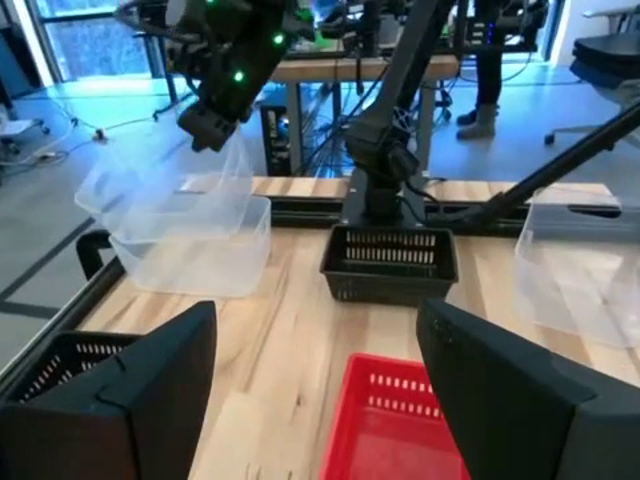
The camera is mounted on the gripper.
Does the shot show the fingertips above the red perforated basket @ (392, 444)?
Yes.
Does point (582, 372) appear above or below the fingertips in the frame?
Point (582, 372) appears below the fingertips in the frame.
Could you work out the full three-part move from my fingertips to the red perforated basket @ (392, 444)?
0.091 m to the right, 0.237 m down and 0.197 m forward to get there.
